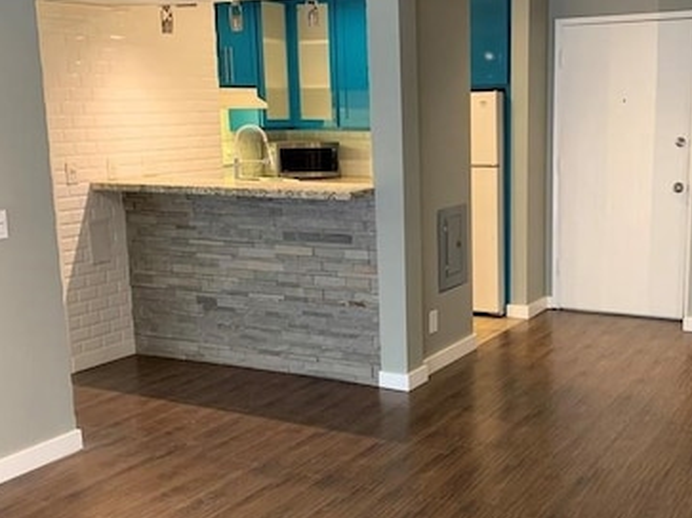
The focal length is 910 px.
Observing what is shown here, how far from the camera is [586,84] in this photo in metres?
6.31

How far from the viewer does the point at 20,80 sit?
388 cm

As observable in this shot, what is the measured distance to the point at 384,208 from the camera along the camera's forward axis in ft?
15.8

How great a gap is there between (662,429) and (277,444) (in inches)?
70.8

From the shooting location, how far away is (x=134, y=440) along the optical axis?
14.2ft

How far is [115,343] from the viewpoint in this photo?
5803mm

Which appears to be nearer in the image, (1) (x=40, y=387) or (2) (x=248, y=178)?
(1) (x=40, y=387)

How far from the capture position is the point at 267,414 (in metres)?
4.62

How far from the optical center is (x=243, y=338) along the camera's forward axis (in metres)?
5.47

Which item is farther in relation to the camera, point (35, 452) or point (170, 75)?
point (170, 75)

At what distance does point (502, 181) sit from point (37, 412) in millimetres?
3562

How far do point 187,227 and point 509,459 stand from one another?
2.60 metres

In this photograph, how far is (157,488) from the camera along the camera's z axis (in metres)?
3.77

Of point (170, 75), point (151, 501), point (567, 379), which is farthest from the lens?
point (170, 75)

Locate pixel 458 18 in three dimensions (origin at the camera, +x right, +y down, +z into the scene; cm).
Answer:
(65, -138, 521)

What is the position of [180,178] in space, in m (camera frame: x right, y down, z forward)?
(-1.02, -0.50, 5.83)

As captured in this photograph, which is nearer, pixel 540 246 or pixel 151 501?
pixel 151 501

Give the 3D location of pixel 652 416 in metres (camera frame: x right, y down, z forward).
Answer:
(1.50, 0.77, 4.31)

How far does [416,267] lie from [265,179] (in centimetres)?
130

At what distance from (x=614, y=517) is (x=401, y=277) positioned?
1.91 metres

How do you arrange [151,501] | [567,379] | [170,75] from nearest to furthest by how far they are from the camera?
[151,501]
[567,379]
[170,75]

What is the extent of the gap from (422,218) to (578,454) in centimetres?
167

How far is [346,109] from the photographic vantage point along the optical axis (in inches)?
226
